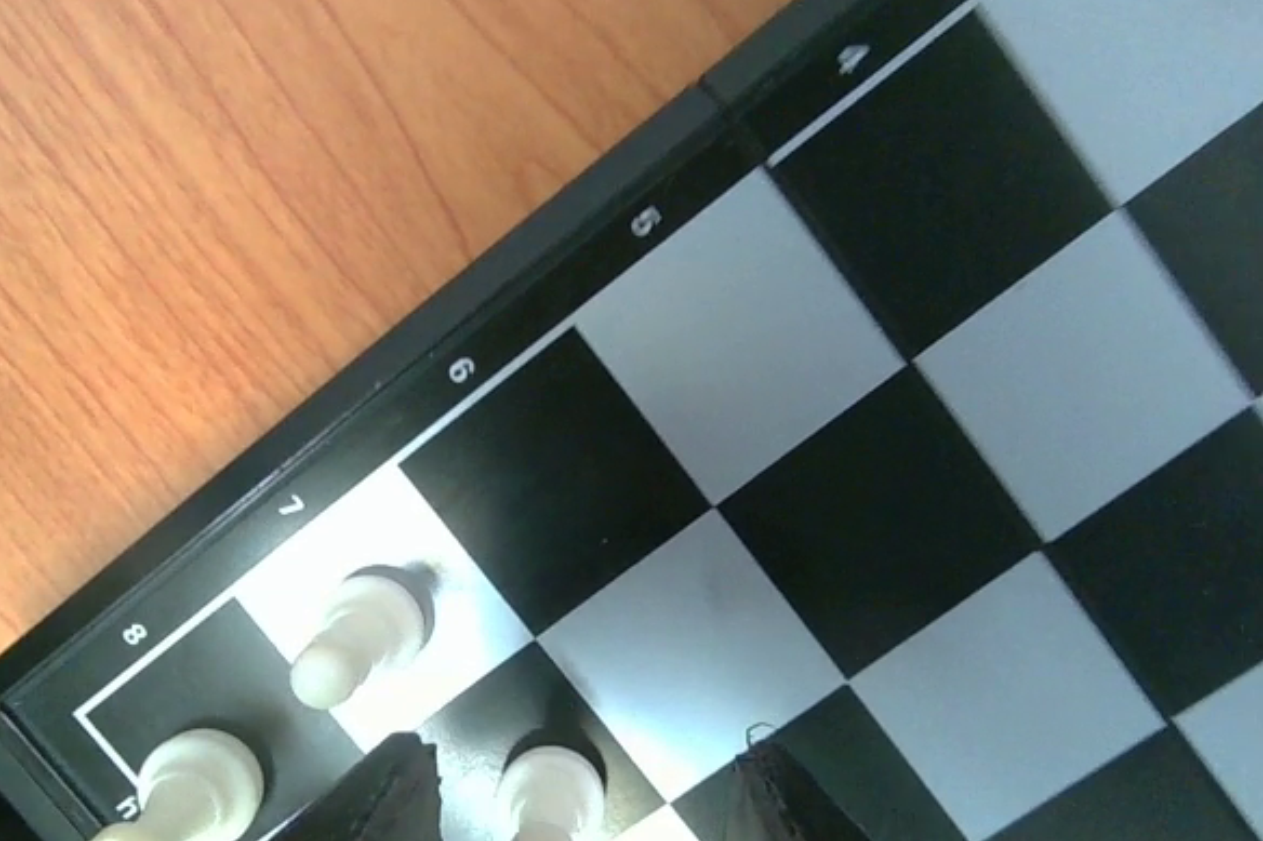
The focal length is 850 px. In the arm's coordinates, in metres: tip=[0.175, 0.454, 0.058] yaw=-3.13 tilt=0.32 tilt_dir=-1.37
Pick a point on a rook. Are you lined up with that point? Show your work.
Rook: pixel (158, 811)
Spot straight below the gripper: (602, 695)
Offset right in the image ≈ -0.059 m
Offset up in the image ≈ -0.012 m
Image right, in the arm's axes = (cos(yaw), sin(yaw)) = (cos(-3.13), sin(-3.13)) = (-1.000, -0.012)
Image up, in the arm's axes = (-sin(yaw), cos(yaw)) = (0.012, -1.000)
Move = offset right × image right + offset up × image up = -0.059 × (-1.000, -0.012) + (-0.012) × (0.012, -1.000) = (0.059, 0.013) m
New position = tip + move = (0.175, 0.454) + (0.059, 0.013) = (0.234, 0.467) m
Length of the move = √(0.059² + 0.013²) = 0.060 m
Lined up (within 0.02 m)? 0.060 ≥ 0.02, so no
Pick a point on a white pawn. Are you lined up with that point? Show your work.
White pawn: pixel (543, 816)
Spot straight below the gripper: (602, 695)
Offset right in the image ≈ -0.007 m
Offset up in the image ≈ -0.012 m
Image right, in the arm's axes = (cos(yaw), sin(yaw)) = (cos(-3.13), sin(-3.13)) = (-1.000, -0.012)
Image up, in the arm's axes = (-sin(yaw), cos(yaw)) = (0.012, -1.000)
Move = offset right × image right + offset up × image up = -0.007 × (-1.000, -0.012) + (-0.012) × (0.012, -1.000) = (0.007, 0.012) m
New position = tip + move = (0.175, 0.454) + (0.007, 0.012) = (0.182, 0.466) m
Length of the move = √(0.007² + 0.012²) = 0.014 m
Lined up (within 0.02 m)? 0.014 < 0.02, so yes
